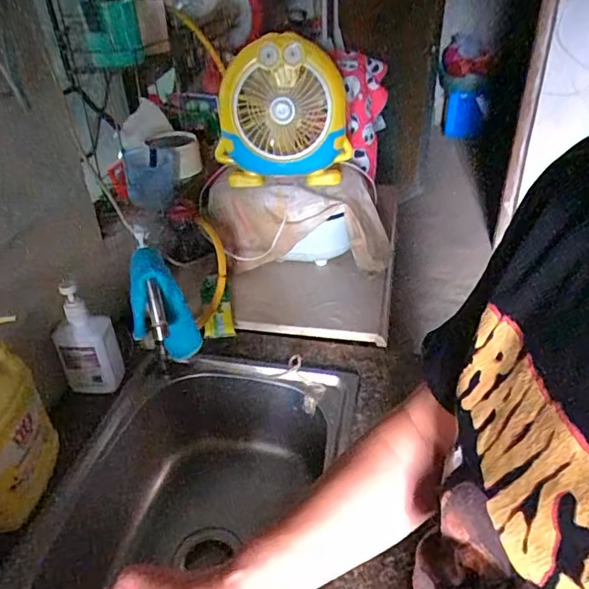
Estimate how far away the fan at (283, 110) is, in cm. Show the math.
Opposite edges: (283, 32), (283, 176)
True span ≈ 28.3 cm
Span in the image = 176 − 32 = 144 px
Focal length ≈ 510 px
Distance = focal length × true span / span in the image = 510 × 28.3 / 144 = 100.2 cm
